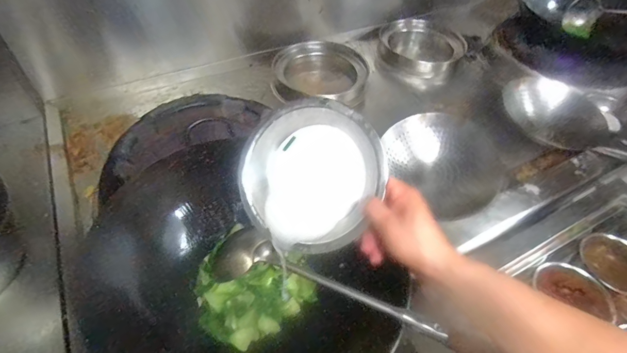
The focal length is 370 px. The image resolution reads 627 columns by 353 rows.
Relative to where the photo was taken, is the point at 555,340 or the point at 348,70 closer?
the point at 555,340

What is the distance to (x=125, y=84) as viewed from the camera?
1.127 m

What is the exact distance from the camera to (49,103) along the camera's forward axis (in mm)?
1029

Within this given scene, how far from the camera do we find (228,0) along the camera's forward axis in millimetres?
1241

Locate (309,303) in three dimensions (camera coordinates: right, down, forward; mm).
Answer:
(-8, 223, 648)

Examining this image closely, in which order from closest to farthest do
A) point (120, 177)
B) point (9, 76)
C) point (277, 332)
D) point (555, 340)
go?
point (555, 340) → point (277, 332) → point (120, 177) → point (9, 76)

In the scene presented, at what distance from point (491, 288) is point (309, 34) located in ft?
3.836

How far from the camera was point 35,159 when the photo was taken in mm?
865

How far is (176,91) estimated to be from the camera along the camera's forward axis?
1157mm

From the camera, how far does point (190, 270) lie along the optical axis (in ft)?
2.077

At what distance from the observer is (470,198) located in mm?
899

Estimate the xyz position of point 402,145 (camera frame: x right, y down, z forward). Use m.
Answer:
(0.228, -0.079, 0.934)

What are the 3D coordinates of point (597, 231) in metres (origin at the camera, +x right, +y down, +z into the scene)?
(0.692, 0.135, 0.895)

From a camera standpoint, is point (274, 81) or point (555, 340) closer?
point (555, 340)

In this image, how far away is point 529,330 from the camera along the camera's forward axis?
1.137 ft

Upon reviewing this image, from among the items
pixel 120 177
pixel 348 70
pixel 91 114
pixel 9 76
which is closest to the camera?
pixel 120 177

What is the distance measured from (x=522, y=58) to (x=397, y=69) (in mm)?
443

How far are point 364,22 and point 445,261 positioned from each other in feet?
4.122

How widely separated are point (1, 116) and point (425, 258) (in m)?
1.028

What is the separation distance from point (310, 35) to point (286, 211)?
1.011 metres

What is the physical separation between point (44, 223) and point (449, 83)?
1197 millimetres

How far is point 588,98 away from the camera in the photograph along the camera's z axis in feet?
3.577

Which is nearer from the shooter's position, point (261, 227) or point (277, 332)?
point (261, 227)
